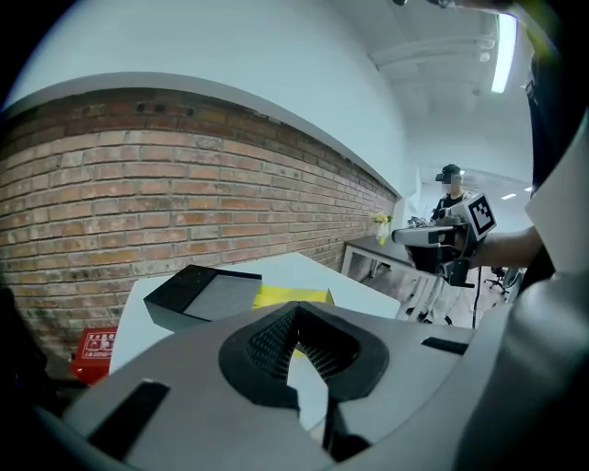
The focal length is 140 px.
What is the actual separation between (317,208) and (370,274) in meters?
1.790

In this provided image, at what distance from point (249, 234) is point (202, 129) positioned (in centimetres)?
47.2

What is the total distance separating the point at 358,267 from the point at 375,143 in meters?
1.352

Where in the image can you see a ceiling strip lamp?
[502, 56]

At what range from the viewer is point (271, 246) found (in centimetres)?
71.4

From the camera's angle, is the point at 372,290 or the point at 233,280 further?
the point at 372,290

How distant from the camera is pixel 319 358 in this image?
0.072m

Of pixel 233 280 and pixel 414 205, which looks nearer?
pixel 233 280

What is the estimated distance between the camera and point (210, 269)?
0.386m

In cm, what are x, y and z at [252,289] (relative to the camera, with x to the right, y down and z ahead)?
(-11.3, 14.9, 35.4)

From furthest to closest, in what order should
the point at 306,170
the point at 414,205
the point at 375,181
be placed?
the point at 414,205
the point at 375,181
the point at 306,170

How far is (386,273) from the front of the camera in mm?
2176

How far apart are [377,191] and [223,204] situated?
5.576ft

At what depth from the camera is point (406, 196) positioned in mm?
2110

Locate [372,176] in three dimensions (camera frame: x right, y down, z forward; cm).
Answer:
(84.3, -63.2, 132.8)

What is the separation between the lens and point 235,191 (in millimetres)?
533

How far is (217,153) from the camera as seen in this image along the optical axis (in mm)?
446

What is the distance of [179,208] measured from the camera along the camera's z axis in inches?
16.21
